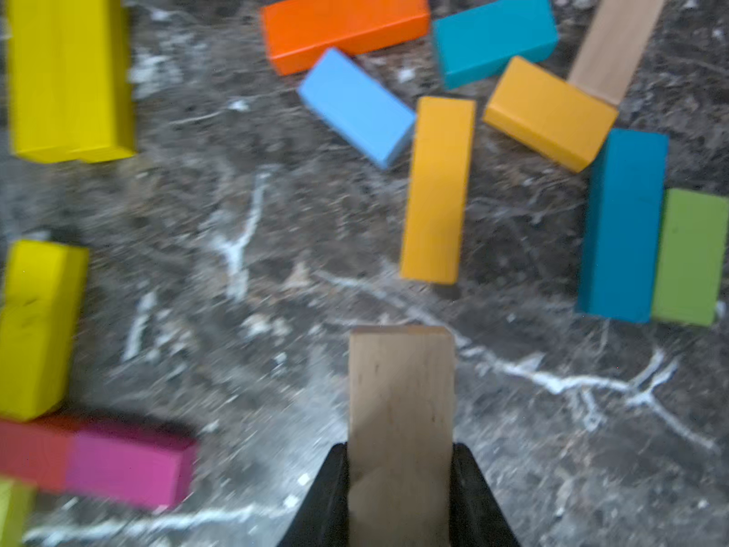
**The pink block located at x=132, y=466: how long? Roughly is fine. Don't use digits.**
six centimetres

**What depth does the camera see the green block located at x=694, y=213 at? Roughly is fine. Don't use digits.**
fifteen centimetres

**How long is the green block located at x=694, y=213 in reality? Roughly is fine. Don't use digits.**
six centimetres

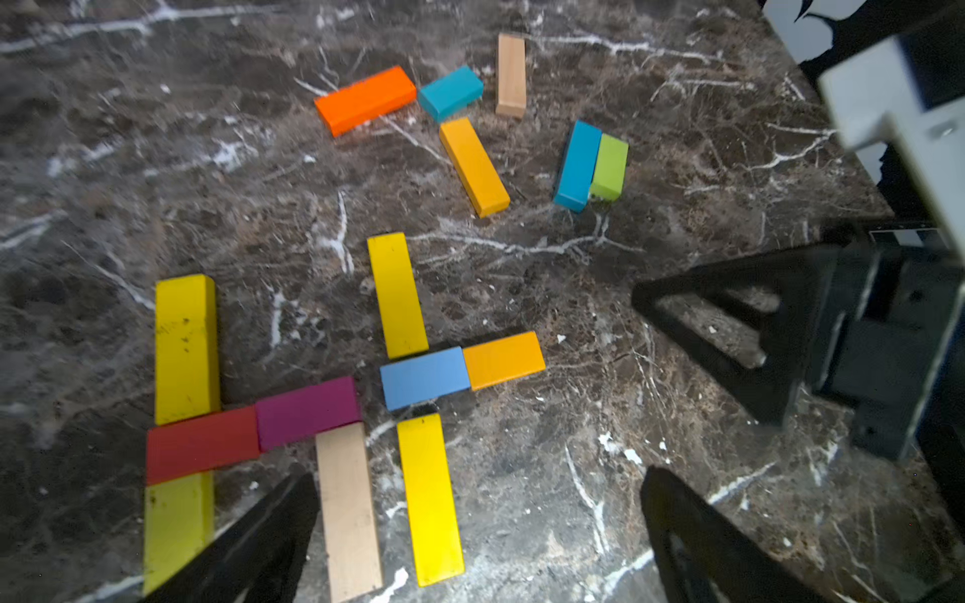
**The yellow bar located at x=500, y=361: how long? Roughly is fine. Don't use digits.**
six centimetres

**What depth does the camera see the pink bar located at x=299, y=413 at? Roughly is fine. Don't use digits.**
twenty-two centimetres

**How long is the orange block located at x=383, y=93 in reality? Roughly is fine. Don't use digits.**
nine centimetres

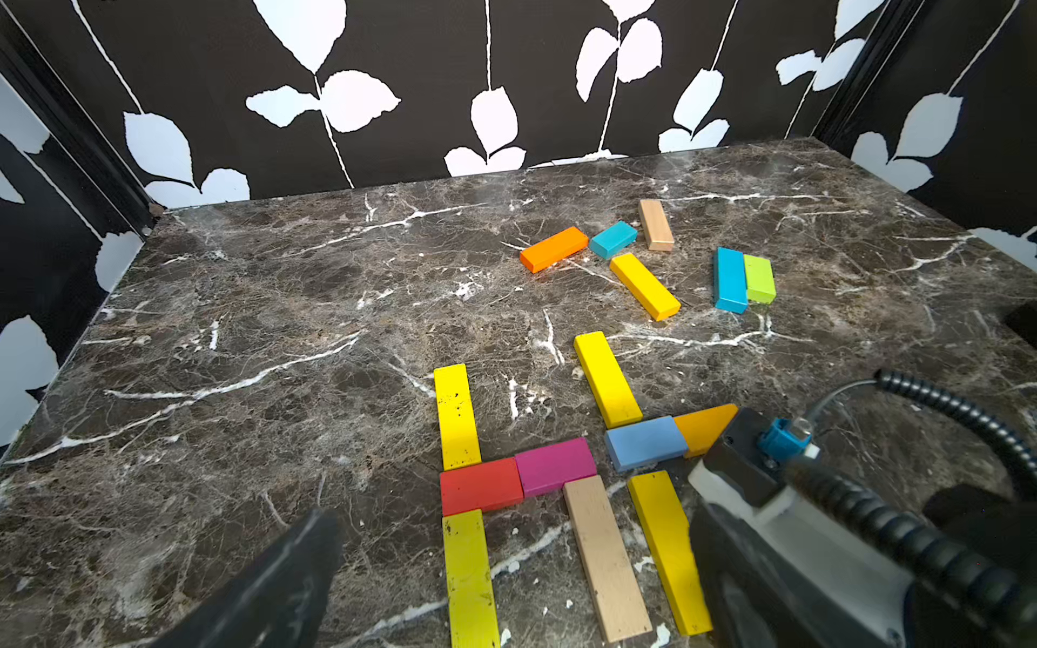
**The pink bar located at x=556, y=464: how long? Roughly is fine. Don't use digits.**
six centimetres

**What depth does the camera see the yellow bar located at x=470, y=588 at? Roughly is fine. Don't use digits.**
twenty-three centimetres

**How long is the red bar located at x=484, y=487 in reality? Roughly is fine. Don't use digits.**
six centimetres

